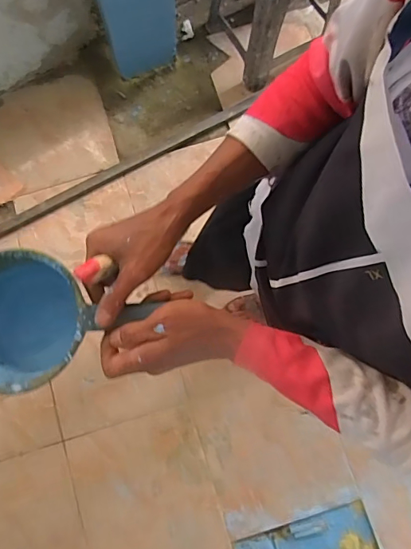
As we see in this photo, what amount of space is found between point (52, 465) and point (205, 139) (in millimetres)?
1140

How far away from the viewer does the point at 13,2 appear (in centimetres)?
121.6

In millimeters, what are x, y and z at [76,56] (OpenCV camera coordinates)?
(-475, -800, 1523)

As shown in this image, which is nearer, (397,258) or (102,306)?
(397,258)

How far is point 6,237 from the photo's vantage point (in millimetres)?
1425

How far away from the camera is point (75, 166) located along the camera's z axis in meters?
1.51

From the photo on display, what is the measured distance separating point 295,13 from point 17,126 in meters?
1.10

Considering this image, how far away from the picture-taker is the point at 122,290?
427 millimetres

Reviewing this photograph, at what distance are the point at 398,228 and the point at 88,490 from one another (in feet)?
4.45

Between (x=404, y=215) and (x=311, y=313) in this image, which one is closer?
(x=404, y=215)

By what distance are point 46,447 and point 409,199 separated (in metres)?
1.36

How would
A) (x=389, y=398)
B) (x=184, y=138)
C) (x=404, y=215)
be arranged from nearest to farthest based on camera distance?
(x=404, y=215) → (x=389, y=398) → (x=184, y=138)

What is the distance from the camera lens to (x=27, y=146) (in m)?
1.54

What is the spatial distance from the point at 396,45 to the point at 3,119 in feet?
5.09

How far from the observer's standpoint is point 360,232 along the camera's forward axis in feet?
1.13

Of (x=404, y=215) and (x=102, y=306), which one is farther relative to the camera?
(x=102, y=306)

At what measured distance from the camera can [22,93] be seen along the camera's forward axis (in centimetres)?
150.8

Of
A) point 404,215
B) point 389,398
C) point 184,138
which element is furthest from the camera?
point 184,138

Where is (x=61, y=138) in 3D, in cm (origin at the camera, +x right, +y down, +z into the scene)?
(-53.2, -50.6, 156.5)

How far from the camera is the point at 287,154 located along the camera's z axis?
47.0cm

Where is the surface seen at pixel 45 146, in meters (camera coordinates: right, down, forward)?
(-0.594, -0.477, 1.564)

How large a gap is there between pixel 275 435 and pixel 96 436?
0.53 m

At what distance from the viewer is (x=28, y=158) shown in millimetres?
1555
